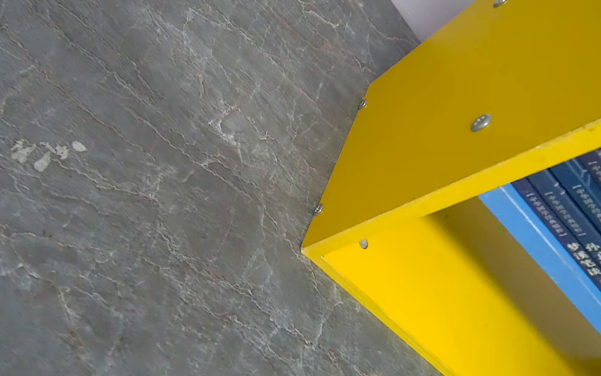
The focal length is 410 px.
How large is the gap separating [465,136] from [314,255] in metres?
0.13

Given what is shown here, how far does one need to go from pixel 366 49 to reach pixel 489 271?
9.78 inches

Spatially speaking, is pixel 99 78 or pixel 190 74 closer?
pixel 99 78

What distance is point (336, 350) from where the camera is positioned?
0.29 meters

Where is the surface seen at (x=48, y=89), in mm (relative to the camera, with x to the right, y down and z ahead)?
(-146, -53, 229)

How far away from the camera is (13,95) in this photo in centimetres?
21.6

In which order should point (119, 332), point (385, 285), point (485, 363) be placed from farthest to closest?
point (485, 363) > point (385, 285) > point (119, 332)

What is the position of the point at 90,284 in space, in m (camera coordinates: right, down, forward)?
(-0.113, 0.049, 0.207)

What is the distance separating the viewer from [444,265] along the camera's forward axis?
1.259 feet

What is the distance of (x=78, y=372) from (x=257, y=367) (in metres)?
0.10

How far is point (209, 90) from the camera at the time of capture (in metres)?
0.30

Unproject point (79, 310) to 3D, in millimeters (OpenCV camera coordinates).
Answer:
(-116, 60, 200)

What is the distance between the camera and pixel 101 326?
0.20 metres

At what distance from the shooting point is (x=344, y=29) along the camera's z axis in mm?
433

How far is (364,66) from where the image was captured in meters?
0.43

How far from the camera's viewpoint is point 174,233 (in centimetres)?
24.6

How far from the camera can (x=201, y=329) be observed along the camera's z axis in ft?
0.77

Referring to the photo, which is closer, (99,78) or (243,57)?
(99,78)

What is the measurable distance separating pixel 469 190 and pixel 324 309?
5.41 inches

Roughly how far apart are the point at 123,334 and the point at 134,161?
97 millimetres

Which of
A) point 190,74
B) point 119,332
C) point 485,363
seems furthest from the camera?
point 485,363

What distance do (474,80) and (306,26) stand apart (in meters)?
0.19

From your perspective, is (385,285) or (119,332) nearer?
(119,332)
